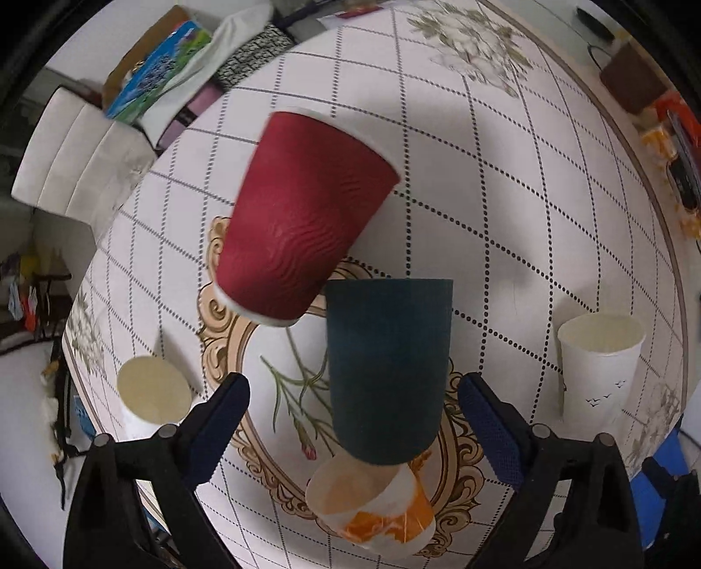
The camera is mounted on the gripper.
Need depth of pixel (346,158) from the camera. Give it in centimetres. Round it.
12
Point to an orange-and-white cup.
(377,508)
Checking: how far is the red ribbed cup from my camera right now? Give it in centimetres. Round it.
13
So how far away from us is the small white cup at (151,396) in this picture? Give it in centimetres. Round it.
17
